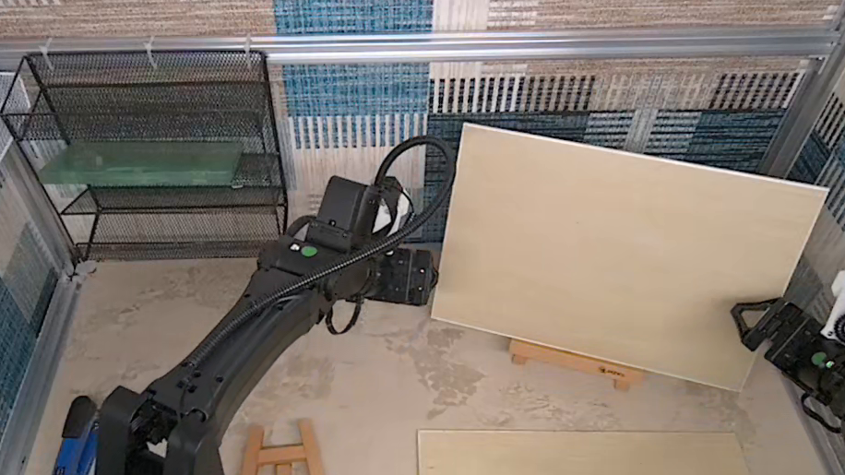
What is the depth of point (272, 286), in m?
0.645
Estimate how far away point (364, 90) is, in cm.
104.1
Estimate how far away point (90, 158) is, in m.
1.012
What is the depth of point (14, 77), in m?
0.909
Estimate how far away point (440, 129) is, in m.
1.098
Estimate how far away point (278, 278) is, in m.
0.652
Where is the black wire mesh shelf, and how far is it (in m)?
(132, 149), 1.084 m
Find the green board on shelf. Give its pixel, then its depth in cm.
(82, 161), 100.3 cm
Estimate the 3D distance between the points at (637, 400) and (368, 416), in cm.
40.0
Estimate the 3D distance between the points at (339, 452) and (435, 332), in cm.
25.8
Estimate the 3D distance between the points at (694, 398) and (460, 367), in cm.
34.8
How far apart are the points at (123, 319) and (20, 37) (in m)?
0.432
